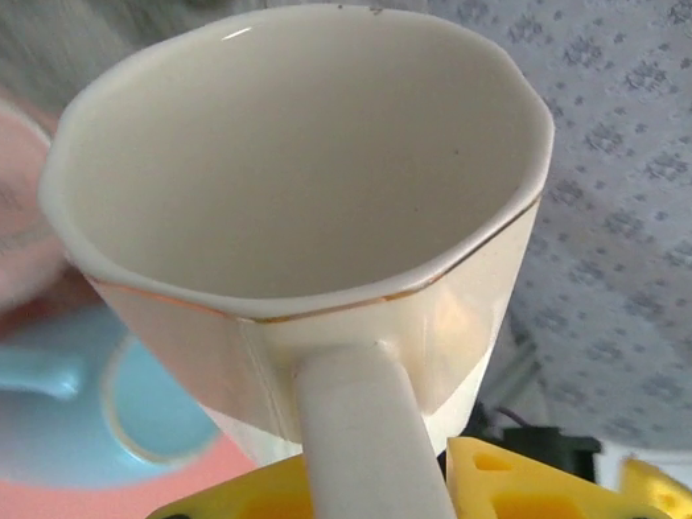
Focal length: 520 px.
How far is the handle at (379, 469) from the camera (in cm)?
5.7
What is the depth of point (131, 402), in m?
0.184
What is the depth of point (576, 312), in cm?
74.3
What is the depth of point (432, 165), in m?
0.124
